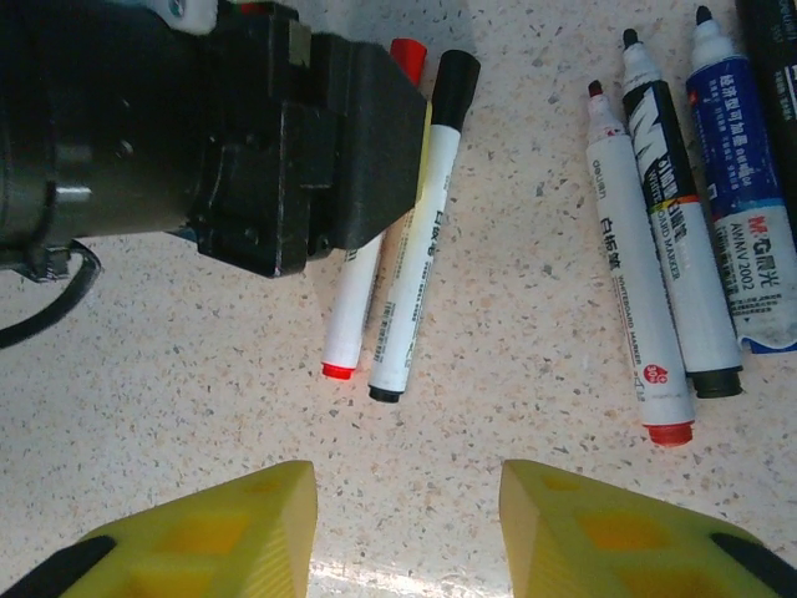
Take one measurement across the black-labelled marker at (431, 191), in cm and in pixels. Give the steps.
Real size ≈ 14.3 cm
Opposite edges: (383, 401), (463, 52)
Size in the image = √((463 − 383)² + (401 − 52)²) = 358 px
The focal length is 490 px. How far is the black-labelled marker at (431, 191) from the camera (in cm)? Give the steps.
Depth = focal length × real size ÷ size in the image = 490 × 14.3 ÷ 358 = 19.6 cm
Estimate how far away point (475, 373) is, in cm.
19.6
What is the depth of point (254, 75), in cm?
11.4
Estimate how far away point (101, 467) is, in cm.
26.9
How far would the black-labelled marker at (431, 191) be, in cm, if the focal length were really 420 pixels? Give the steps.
Depth = focal length × real size ÷ size in the image = 420 × 14.3 ÷ 358 = 16.8 cm
